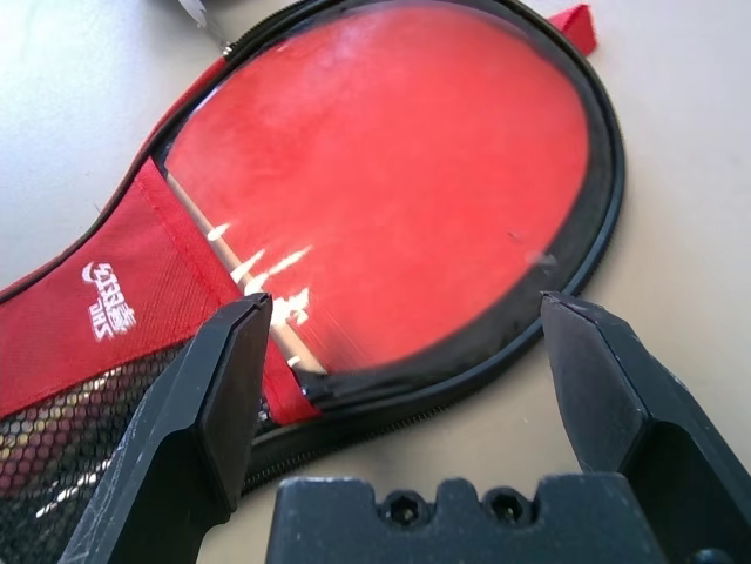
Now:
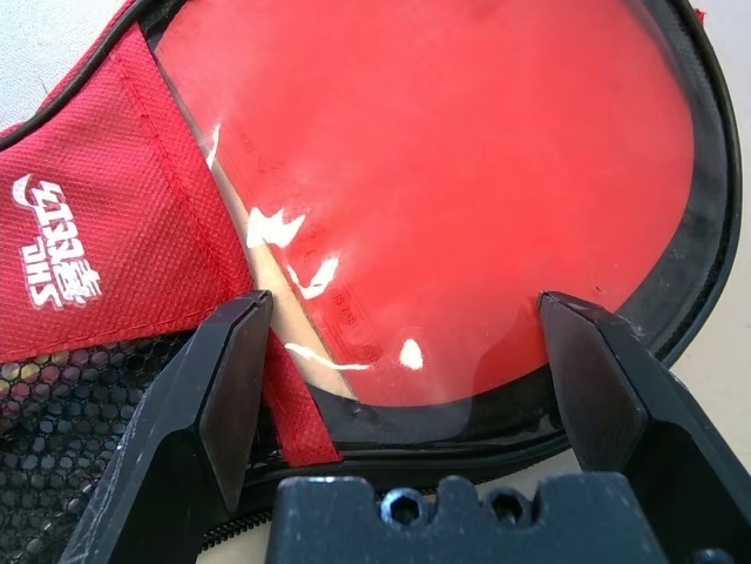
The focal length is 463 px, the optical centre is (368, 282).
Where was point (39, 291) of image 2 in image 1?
[99, 330]
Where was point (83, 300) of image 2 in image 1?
[125, 328]
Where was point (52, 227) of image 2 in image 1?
[105, 290]
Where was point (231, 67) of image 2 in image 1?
[212, 161]
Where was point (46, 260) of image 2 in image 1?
[103, 310]
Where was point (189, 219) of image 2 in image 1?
[188, 262]
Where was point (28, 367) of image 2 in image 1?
[98, 380]
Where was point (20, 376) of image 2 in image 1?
[94, 388]
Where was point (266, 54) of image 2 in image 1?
[235, 147]
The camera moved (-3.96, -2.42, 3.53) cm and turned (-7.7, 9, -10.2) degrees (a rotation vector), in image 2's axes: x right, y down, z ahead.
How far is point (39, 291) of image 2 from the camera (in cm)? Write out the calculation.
Same point in image 1: (99, 330)
Lens distortion: small
With the camera's turn undone = (99, 330) rotated by (7.7, -9, 10.2) degrees = (-9, 209)
Parallax in y = 209 − 291 = -82 px
Pixels from centre = 209 − 282 = -73 px
Depth = (focal length × move down − pixels from centre × move ahead) ÷ parallax = (463 × (-2.42) − (-73) × 3.53) ÷ (-82) = (-1120.46 − (-257.69)) ÷ (-82) = -862.77 ÷ (-82) = 10.5 cm
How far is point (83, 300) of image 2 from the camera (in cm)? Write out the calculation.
Same point in image 1: (125, 328)
Lens distortion: small
With the camera's turn undone = (125, 328) rotated by (7.7, -9, 10.2) degrees = (23, 212)
Parallax in y = 212 − 300 = -88 px
Pixels from centre = 212 − 282 = -70 px
Depth = (focal length × move down − pixels from centre × move ahead) ÷ parallax = (463 × (-2.42) − (-70) × 3.53) ÷ (-88) = (-1120.46 − (-247.1)) ÷ (-88) = -873.36 ÷ (-88) = 9.9 cm
